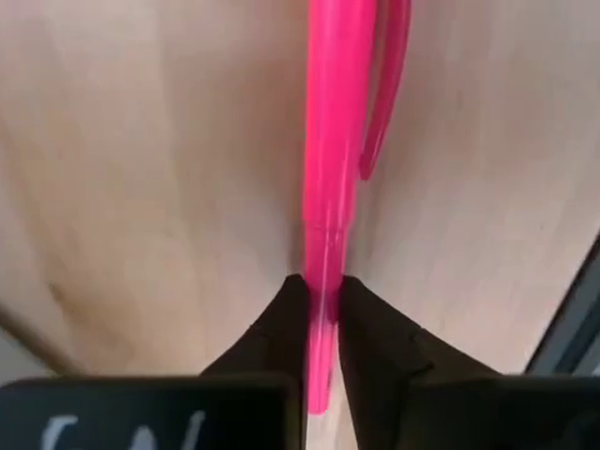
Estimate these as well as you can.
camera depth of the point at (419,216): 10.2 cm.
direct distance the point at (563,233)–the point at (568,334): 4.0 cm.
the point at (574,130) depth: 8.9 cm.
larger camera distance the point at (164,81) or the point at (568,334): The point at (568,334).
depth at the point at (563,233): 10.4 cm.
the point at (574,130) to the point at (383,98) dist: 4.4 cm.
